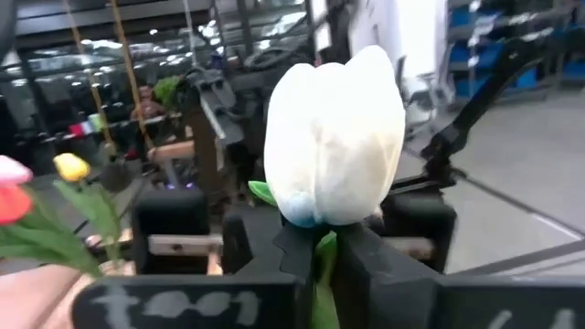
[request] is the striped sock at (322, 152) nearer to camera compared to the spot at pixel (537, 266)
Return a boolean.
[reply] No striped sock in view.
[request] Is the separation between the spot at pixel (140, 206) and the camera under 0.083 m? Return a boolean.
[reply] False
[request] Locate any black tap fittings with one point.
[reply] Black tap fittings not visible.
[request] Tell me the distance from the viewpoint to the spot at pixel (452, 139). In m, please. No need to be exact.
[reply] About 0.7 m.
[request] Where in the image can you see any bloom?
[reply] (335, 137)
